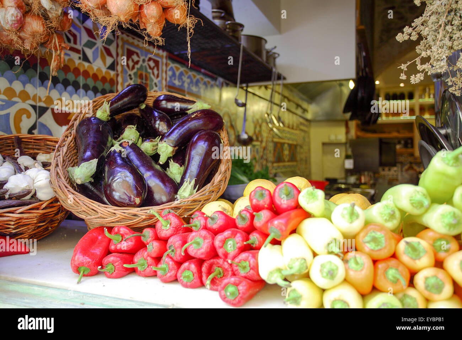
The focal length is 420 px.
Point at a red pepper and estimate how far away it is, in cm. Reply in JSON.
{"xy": [90, 252], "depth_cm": 89.9}
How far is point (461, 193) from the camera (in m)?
0.74
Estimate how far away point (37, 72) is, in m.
1.42
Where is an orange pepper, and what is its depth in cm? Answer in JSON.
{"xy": [359, 271], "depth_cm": 70.9}
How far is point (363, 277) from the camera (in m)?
0.71
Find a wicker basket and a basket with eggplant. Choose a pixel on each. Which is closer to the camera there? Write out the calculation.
Wicker basket: at (117, 212), depth ≈ 95.1 cm
Basket with eggplant: at (140, 158), depth ≈ 108.3 cm
Compare the depths: 95.1 < 108.3
Closer: wicker basket
